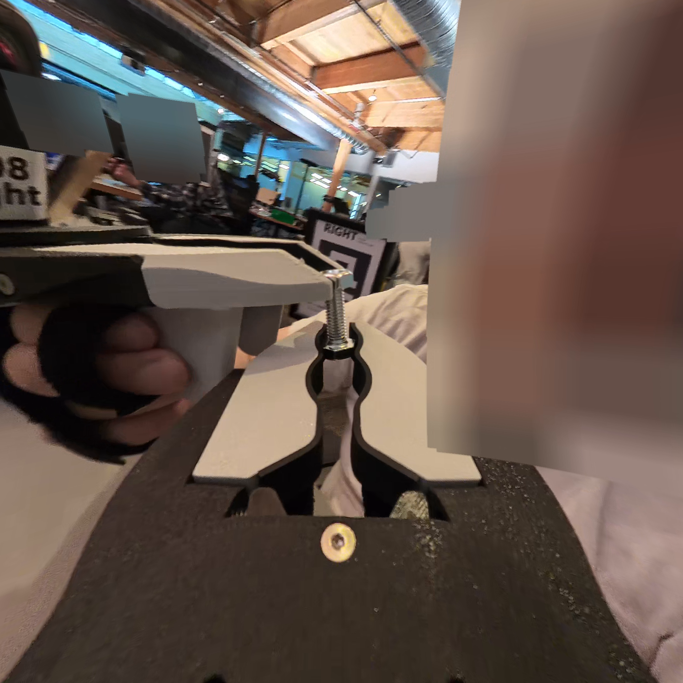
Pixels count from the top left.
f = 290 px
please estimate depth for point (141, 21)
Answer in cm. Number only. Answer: 397.8
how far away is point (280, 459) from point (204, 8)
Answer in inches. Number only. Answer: 253.6
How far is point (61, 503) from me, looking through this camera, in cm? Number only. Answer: 25.2
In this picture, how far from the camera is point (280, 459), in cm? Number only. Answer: 6.7
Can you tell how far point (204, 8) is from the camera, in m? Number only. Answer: 4.027
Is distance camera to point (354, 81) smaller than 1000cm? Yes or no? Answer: Yes
